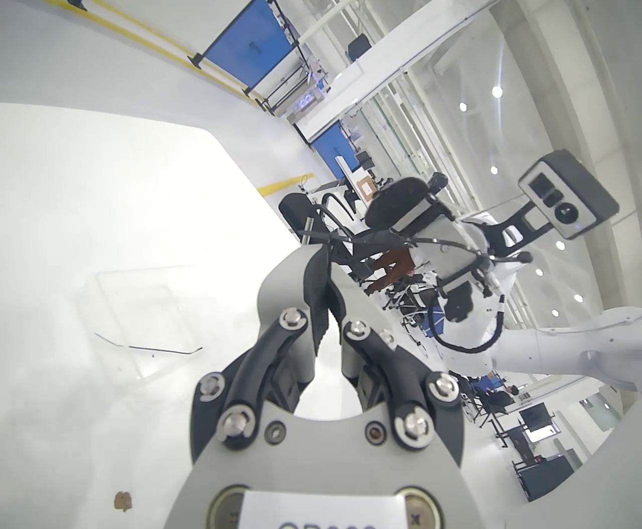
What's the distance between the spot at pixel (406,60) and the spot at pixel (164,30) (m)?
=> 3.20 metres.
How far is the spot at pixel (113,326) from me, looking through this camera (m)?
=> 0.20 metres.
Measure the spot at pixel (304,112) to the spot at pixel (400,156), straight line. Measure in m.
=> 2.22 metres.
